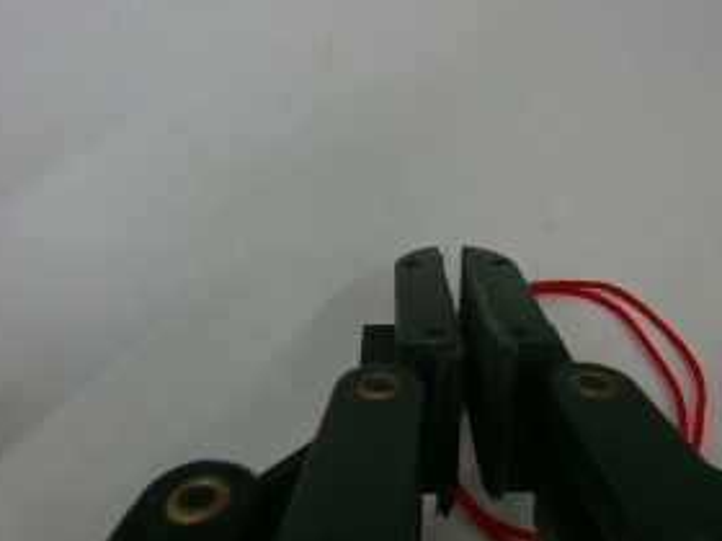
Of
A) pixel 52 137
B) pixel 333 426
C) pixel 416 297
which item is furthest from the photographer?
pixel 52 137

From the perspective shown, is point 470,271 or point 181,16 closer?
point 470,271

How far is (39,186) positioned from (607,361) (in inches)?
5.43

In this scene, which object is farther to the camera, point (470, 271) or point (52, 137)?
point (52, 137)

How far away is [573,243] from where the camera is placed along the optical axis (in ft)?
0.415

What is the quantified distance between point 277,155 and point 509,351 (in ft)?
0.296

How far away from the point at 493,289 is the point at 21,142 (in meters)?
0.129

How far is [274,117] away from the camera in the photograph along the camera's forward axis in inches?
5.89

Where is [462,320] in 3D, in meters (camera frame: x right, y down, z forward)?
(0.018, 0.009, 0.095)

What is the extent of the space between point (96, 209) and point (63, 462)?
58 millimetres

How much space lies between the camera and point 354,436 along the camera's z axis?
0.062 meters

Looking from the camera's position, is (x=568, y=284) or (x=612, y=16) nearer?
(x=568, y=284)

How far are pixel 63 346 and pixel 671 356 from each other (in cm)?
12.7

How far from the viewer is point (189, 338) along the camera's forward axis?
0.395 ft

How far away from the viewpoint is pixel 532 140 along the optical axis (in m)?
0.142

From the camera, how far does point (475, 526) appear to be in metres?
0.096

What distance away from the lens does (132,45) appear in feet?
0.542

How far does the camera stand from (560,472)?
0.068 meters

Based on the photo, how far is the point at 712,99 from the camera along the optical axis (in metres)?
0.146

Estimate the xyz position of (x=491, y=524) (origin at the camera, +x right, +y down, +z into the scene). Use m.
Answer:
(0.023, 0.044, 0.096)

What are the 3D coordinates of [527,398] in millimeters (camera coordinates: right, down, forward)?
(22, 17, 74)

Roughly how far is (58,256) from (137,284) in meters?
0.021

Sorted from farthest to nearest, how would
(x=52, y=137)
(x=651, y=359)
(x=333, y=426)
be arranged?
(x=52, y=137), (x=651, y=359), (x=333, y=426)
